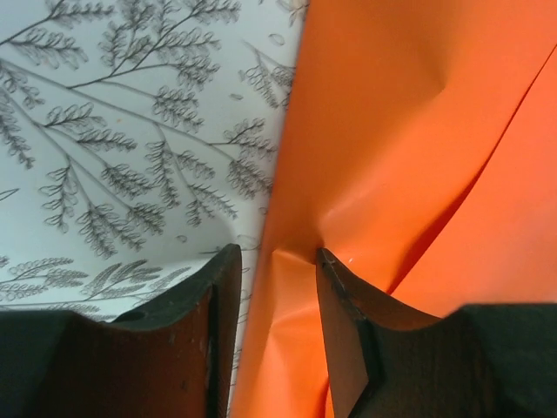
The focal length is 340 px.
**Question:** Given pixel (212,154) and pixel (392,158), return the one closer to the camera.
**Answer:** pixel (212,154)

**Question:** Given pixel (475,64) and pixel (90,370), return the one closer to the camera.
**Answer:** pixel (90,370)

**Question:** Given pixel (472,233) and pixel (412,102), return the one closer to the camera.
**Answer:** pixel (412,102)

